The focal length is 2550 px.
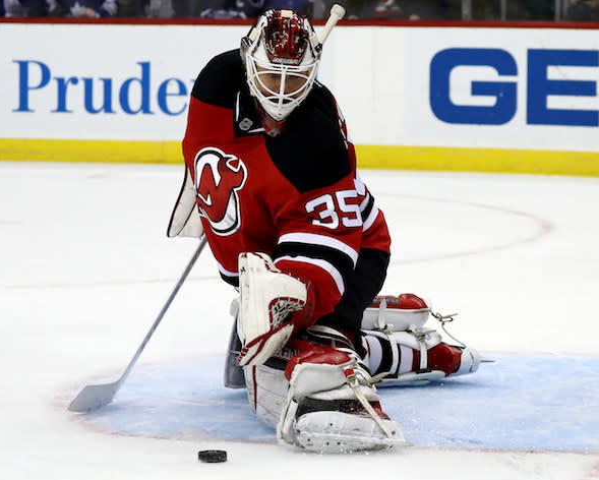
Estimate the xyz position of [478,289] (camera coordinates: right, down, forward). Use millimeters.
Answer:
(532, 147, 7578)

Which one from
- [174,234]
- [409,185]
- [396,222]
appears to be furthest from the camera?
[409,185]

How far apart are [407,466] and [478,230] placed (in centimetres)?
630

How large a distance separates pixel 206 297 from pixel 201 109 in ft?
8.54

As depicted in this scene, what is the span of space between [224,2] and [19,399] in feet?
35.2

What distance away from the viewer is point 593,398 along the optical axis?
196 inches

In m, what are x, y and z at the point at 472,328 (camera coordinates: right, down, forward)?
(0.44, 0.22, 6.43)

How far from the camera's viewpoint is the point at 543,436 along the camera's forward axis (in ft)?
14.5

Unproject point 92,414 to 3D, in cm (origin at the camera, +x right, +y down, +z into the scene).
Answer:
(-38, 32, 470)

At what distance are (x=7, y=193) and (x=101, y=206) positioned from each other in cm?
95

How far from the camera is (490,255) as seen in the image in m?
8.96

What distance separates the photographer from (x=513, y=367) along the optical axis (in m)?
5.57

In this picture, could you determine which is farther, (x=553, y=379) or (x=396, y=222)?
(x=396, y=222)

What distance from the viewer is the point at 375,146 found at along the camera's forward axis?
50.2 ft

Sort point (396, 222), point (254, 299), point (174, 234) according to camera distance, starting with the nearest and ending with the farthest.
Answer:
1. point (254, 299)
2. point (174, 234)
3. point (396, 222)

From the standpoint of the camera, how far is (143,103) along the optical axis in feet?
51.5

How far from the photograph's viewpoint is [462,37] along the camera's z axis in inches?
584

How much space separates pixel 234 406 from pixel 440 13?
1027 centimetres

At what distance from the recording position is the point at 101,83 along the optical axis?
15.8m

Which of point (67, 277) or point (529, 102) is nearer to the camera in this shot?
point (67, 277)

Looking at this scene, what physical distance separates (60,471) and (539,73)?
423 inches

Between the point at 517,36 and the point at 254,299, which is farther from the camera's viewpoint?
the point at 517,36

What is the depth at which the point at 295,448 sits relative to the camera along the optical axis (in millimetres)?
4215
